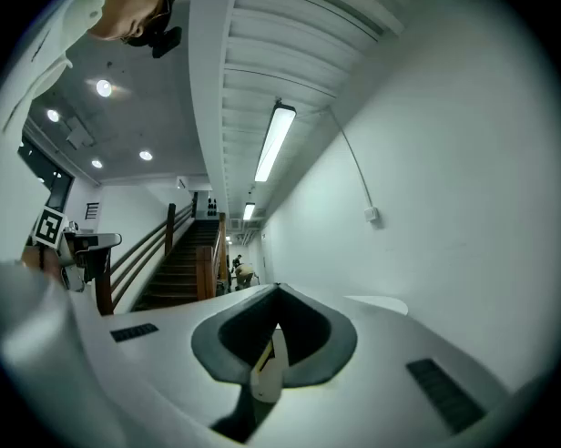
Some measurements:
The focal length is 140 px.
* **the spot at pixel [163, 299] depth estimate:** 162.9cm
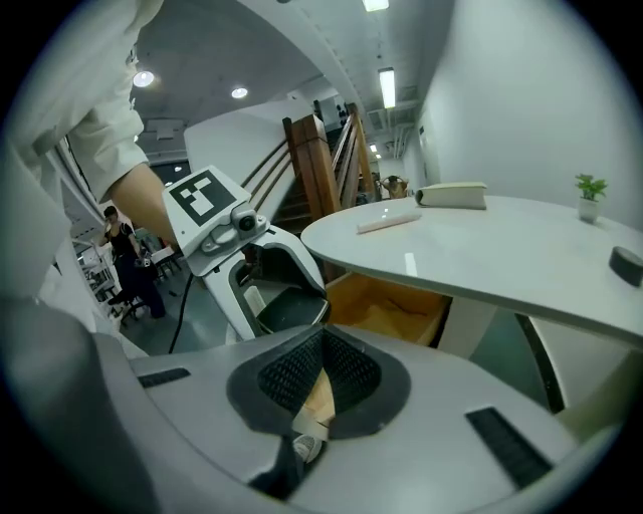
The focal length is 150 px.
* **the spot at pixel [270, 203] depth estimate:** 238.7cm
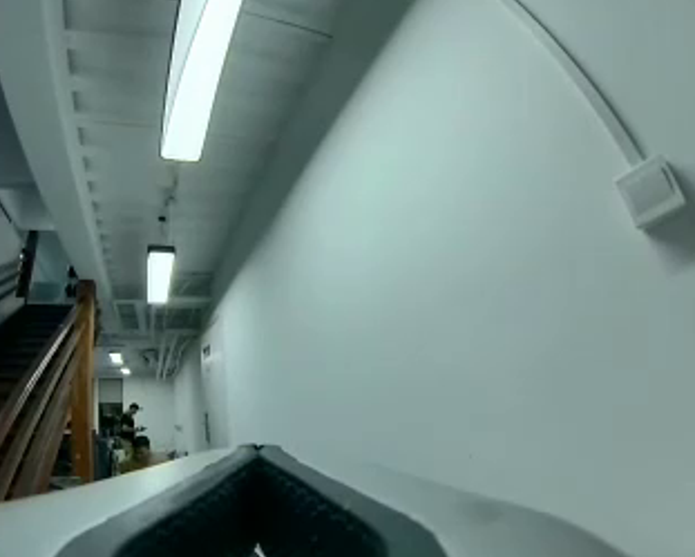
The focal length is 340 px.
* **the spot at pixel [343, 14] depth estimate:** 127.6cm
